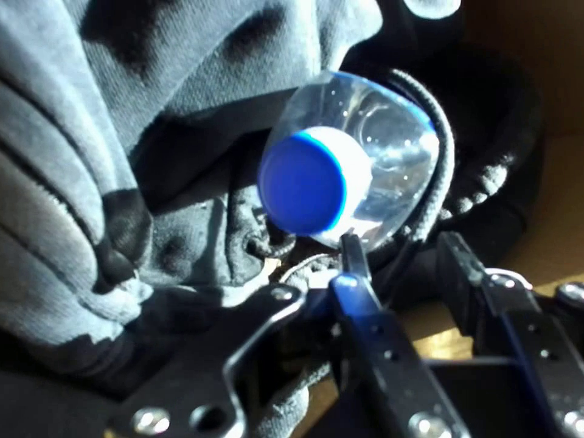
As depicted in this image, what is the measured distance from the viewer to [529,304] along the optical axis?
112 millimetres

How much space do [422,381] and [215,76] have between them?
13.3cm

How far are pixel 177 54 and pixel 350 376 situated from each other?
0.114m

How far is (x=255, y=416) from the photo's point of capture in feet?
0.334

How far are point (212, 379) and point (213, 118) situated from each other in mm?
116

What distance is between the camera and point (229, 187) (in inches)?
7.93

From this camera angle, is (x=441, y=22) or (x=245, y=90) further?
(x=441, y=22)

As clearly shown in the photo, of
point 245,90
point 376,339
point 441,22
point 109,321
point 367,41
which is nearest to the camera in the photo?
point 376,339

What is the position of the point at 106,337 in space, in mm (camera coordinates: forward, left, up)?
(149, 59, -38)

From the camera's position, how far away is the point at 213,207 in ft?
0.639

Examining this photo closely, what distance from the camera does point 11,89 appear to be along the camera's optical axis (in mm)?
120

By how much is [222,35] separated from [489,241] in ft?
0.523

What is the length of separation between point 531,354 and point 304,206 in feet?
0.259

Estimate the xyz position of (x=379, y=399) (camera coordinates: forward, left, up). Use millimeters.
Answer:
(76, -15, -31)

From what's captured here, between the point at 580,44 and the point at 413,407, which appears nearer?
the point at 413,407

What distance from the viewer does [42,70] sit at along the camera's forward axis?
12.2 cm

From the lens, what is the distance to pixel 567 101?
0.291 meters

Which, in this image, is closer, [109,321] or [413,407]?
[413,407]

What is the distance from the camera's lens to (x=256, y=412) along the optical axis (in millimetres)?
103

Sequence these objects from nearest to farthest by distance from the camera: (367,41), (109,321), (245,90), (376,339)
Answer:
(376,339) < (109,321) < (245,90) < (367,41)

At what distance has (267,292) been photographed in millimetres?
120

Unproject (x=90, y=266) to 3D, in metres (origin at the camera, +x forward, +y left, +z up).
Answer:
(0.140, 0.061, -0.014)

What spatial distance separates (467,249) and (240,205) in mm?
99
